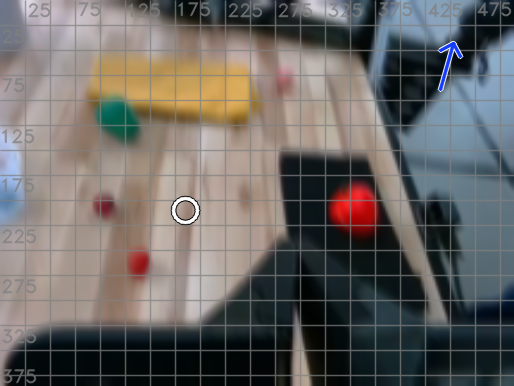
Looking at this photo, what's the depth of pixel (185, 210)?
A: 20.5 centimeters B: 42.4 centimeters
B
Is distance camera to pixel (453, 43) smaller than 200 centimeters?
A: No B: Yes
B
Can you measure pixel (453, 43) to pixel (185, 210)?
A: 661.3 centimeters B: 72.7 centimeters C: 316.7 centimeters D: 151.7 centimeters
B
